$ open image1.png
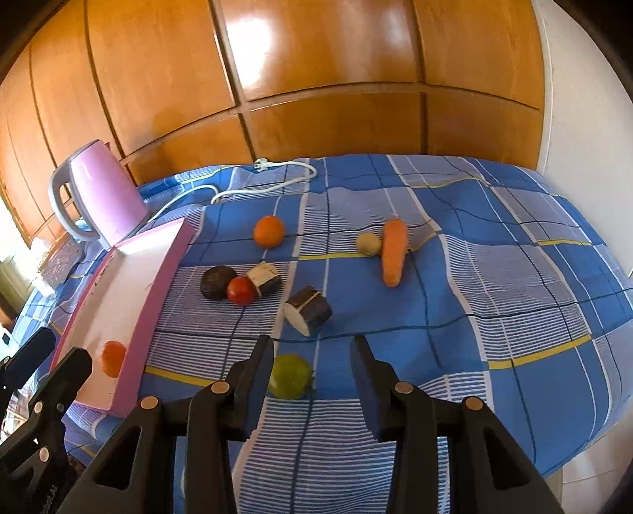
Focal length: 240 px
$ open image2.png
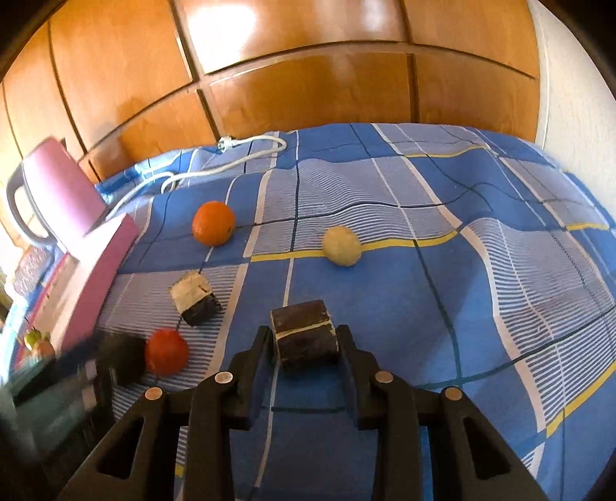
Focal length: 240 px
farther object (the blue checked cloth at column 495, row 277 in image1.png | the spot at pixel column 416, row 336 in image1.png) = the blue checked cloth at column 495, row 277 in image1.png
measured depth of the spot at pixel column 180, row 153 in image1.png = 47.9 cm
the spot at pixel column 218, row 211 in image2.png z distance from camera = 18.6 cm
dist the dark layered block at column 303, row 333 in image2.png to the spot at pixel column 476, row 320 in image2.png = 9.1 cm
